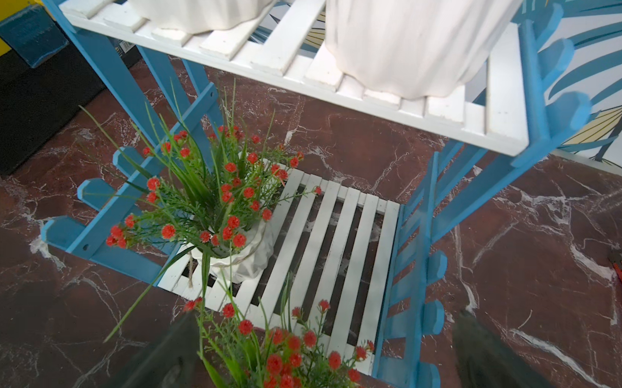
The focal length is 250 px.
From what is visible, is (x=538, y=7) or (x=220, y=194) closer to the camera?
(x=220, y=194)

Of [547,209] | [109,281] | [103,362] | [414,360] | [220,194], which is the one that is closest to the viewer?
[414,360]

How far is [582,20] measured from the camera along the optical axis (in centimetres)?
33.1

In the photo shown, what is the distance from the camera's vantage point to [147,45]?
0.509 feet

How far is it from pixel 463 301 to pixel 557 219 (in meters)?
0.23

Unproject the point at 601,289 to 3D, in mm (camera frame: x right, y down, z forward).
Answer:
(419, 129, 353)

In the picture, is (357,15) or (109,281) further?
(109,281)

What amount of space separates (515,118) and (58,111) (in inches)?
24.63

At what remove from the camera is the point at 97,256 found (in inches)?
9.90

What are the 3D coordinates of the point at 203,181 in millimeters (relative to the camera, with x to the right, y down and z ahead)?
(-98, -12, 242)

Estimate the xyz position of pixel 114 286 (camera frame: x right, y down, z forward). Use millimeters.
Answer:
(-255, 111, 353)

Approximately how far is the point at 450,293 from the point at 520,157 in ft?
0.93

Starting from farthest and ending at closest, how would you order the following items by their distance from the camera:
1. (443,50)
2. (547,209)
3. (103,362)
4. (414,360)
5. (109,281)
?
(547,209) → (109,281) → (103,362) → (414,360) → (443,50)

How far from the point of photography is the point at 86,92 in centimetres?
47.7

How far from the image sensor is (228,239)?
0.22m

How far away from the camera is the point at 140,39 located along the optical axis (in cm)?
15.2

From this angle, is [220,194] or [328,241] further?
[328,241]

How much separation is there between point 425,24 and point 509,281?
396 millimetres

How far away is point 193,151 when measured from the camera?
236 millimetres

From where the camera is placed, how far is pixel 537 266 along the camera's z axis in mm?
366

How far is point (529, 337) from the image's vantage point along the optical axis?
0.33 meters

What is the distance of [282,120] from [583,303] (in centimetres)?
53.4

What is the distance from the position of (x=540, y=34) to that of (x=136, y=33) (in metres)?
0.24
